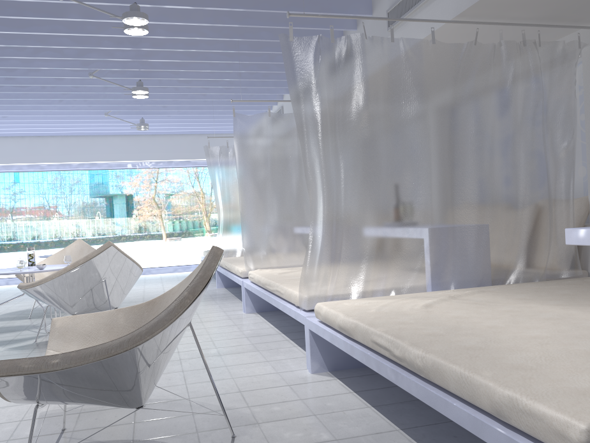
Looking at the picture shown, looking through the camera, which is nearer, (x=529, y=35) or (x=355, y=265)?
(x=355, y=265)

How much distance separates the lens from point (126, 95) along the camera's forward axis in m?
7.12

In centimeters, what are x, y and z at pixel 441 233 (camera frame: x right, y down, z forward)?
(87, 7, 333)

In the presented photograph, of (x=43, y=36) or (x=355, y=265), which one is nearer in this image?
(x=355, y=265)

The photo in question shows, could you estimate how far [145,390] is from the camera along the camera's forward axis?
1955 mm

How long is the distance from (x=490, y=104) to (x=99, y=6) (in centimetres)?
301

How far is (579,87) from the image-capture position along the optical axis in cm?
404

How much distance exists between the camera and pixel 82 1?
4.02 m

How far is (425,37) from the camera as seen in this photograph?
3761 mm

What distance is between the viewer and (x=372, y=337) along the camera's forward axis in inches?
86.7

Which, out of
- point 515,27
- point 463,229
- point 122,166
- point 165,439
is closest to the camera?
point 165,439

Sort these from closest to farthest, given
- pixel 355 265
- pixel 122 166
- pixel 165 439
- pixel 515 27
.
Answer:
pixel 165 439
pixel 355 265
pixel 515 27
pixel 122 166

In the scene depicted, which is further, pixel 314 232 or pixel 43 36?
pixel 43 36

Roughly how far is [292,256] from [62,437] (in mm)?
3269

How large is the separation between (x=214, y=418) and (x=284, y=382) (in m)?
0.56

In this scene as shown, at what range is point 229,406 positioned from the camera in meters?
2.60

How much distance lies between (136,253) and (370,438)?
33.0 ft

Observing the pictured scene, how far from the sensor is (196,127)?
976 cm

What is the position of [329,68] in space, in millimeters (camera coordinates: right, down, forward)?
(194, -858, 3184)

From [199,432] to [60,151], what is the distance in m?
8.34

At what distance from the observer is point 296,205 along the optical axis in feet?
17.7

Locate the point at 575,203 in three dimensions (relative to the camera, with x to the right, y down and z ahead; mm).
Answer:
(1897, -123, 3801)

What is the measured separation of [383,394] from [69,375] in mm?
1472
